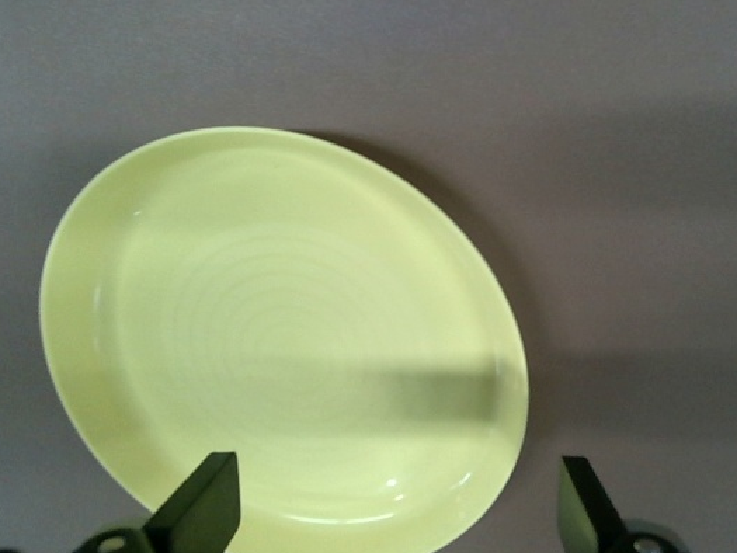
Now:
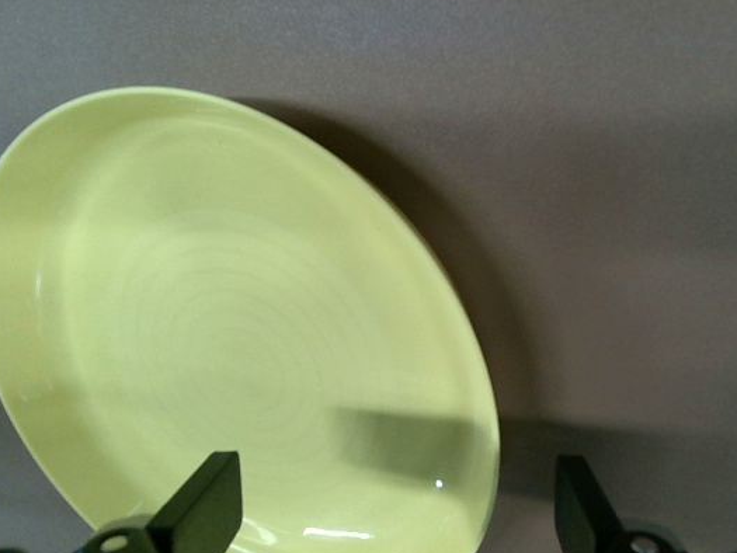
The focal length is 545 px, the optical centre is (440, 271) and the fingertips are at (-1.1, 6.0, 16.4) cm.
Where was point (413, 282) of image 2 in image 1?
[446, 260]
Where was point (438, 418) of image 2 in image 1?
[471, 372]
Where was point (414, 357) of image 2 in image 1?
[450, 322]
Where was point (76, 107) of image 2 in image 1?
[148, 150]
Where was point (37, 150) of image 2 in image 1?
[108, 187]
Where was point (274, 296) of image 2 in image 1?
[319, 287]
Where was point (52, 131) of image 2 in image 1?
[124, 170]
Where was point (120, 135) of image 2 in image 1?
[180, 167]
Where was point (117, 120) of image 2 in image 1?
[182, 155]
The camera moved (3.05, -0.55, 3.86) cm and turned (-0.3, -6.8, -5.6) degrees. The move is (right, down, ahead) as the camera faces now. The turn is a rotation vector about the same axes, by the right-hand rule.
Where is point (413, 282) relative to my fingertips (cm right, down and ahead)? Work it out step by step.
In image 1: (446, 260)
Lens distortion: small
With the camera's turn undone = (446, 260) rotated by (0.3, 6.8, 5.6) degrees = (512, 261)
Parallax in x = 512 - 413 = 99 px
Pixels from centre = 512 - 440 = 72 px
Depth = (focal length * move right - pixels from centre * move ahead) / parallax = (545 * 3.05 - 72 * 3.86) / 99 = (1662.25 - 277.92) / 99 = 1384.33 / 99 = 14.0 cm
Right of the camera = (x - centre x) * depth / focal length = (413 - 440) * 14.0 / 545 = -0.7 cm
Down from the camera = (y - centre y) * depth / focal length = (282 - 271) * 14.0 / 545 = 0.3 cm
Offset = (right, down, depth) - fingertips = (-0.7, 0.3, 14.0) - (-1.1, 6.0, 16.4) = (0.4, -5.7, -2.4) cm
Would the fingertips close on that exact spot? no
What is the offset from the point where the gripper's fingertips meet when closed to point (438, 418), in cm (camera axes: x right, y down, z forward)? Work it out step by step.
In image 1: (471, 372)
Lens distortion: small
With the camera's turn undone = (471, 372) rotated by (0.3, 6.8, 5.6) degrees = (526, 376)
Parallax in x = 526 - 438 = 88 px
Pixels from centre = 526 - 440 = 86 px
Depth = (focal length * move right - pixels from centre * move ahead) / parallax = (545 * 3.05 - 86 * 3.86) / 88 = (1662.25 - 331.96) / 88 = 1330.29 / 88 = 15.1 cm
Right of the camera = (x - centre x) * depth / focal length = (438 - 440) * 15.1 / 545 = -0.1 cm
Down from the camera = (y - centre y) * depth / focal length = (418 - 271) * 15.1 / 545 = 4.1 cm
Offset = (right, down, depth) - fingertips = (-0.1, 4.1, 15.1) - (-1.1, 6.0, 16.4) = (1.0, -1.9, -1.3) cm
Would the fingertips close on that exact spot? no
